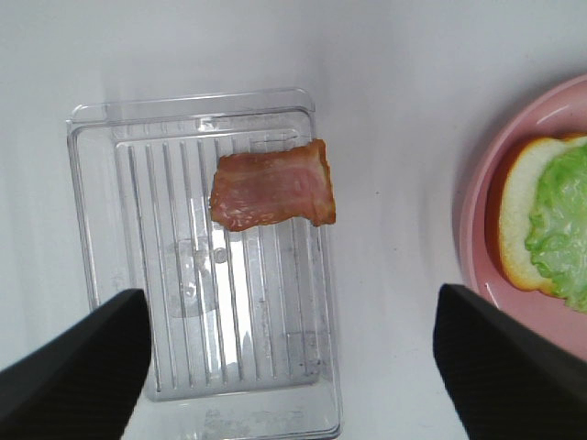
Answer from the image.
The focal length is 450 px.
Question: In this photo, does point (32, 204) lie less than 20 cm from the point the shot was taken from? (Y/N)
Answer: N

Question: How far off is point (537, 202) from whoever took this picture, in centimeters? Just the number.
Answer: 27.4

Question: Tell me how far into the scene point (452, 16) sits, measured from the camera. I need it in centimeters. Just the number.
Answer: 29.4

Question: Less than 16 cm from the camera: is that where point (431, 382) is? (Y/N)
Answer: N

Question: Now find how far point (395, 244) is from point (400, 57). I need it in centimeters. Just the number.
Answer: 12.2

Question: Please tell me the depth of point (395, 244) as seen from the camera. I need it in centimeters. Just the number.
Answer: 30.2

